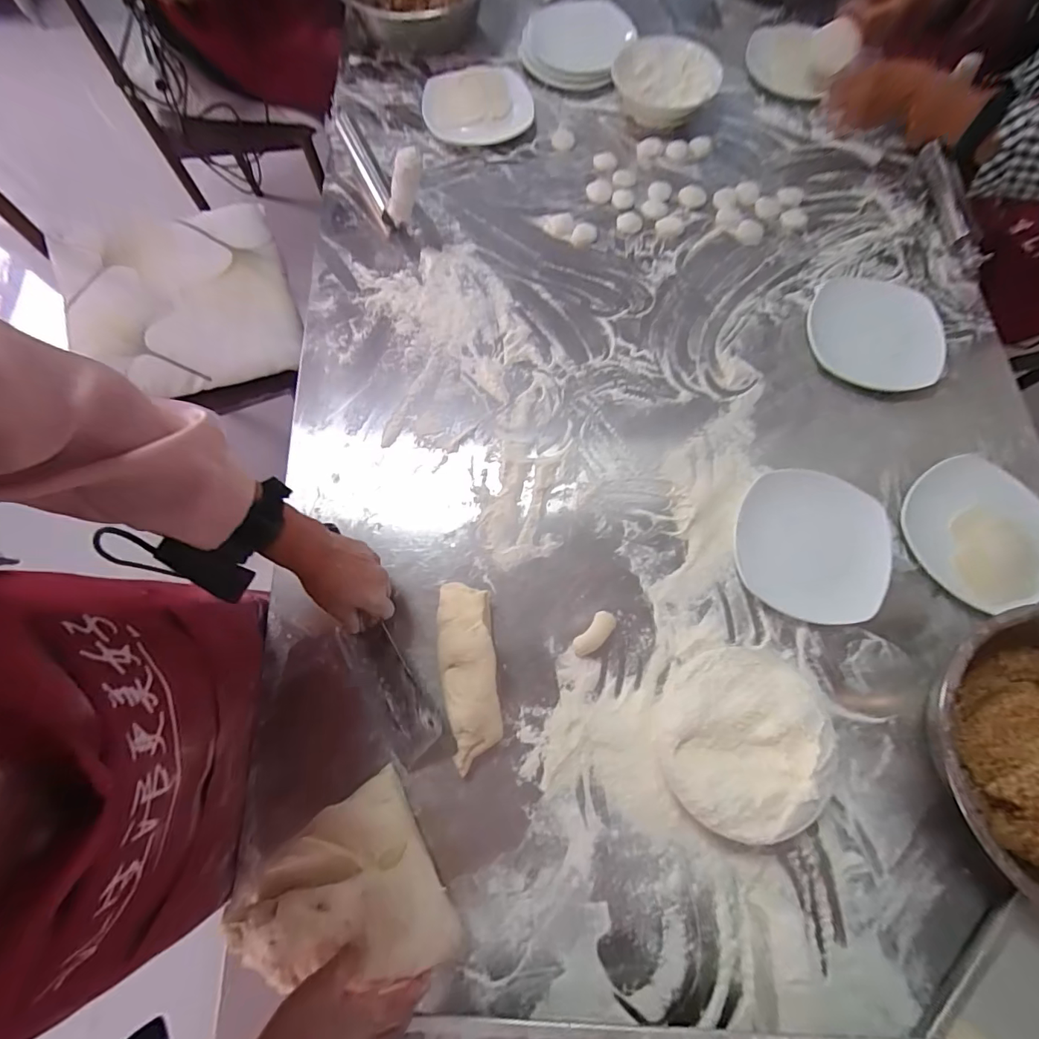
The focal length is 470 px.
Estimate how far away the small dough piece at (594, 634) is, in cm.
54.5
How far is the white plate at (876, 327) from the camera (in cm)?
67.6
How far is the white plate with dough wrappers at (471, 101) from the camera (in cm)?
80.1
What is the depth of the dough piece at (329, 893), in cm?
42.0
